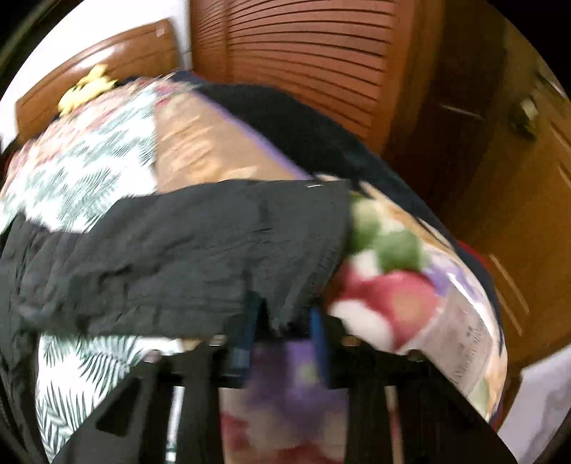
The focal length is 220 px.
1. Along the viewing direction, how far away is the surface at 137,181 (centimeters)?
about 20.0 cm
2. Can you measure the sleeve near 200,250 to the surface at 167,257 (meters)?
about 0.025 m
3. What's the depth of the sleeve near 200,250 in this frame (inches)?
about 5.4 in
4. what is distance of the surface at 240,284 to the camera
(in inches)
about 4.7 in
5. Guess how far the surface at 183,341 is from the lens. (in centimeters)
about 10.9 cm
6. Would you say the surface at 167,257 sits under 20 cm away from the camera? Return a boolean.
true
